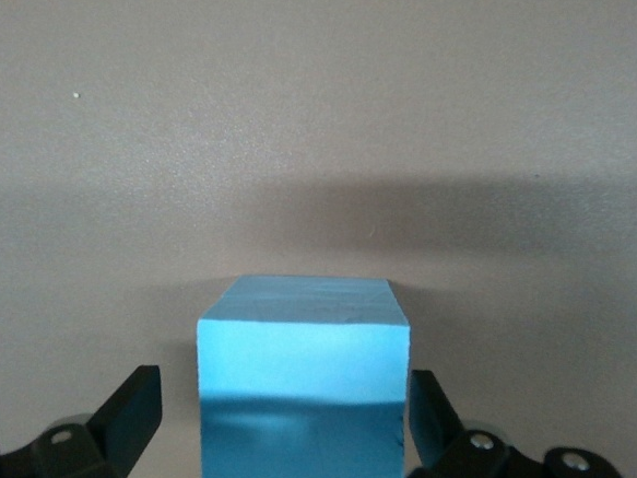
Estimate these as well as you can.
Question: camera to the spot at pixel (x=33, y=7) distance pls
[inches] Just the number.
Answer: 6.4

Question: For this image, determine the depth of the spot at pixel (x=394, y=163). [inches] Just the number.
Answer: 6.5

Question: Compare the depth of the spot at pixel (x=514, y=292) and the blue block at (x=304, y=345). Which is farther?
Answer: spot at pixel (x=514, y=292)

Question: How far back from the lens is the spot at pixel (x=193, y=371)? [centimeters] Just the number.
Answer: 17.7

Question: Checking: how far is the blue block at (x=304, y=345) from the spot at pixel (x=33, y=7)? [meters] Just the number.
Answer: 0.170

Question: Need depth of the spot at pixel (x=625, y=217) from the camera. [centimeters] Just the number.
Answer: 16.2

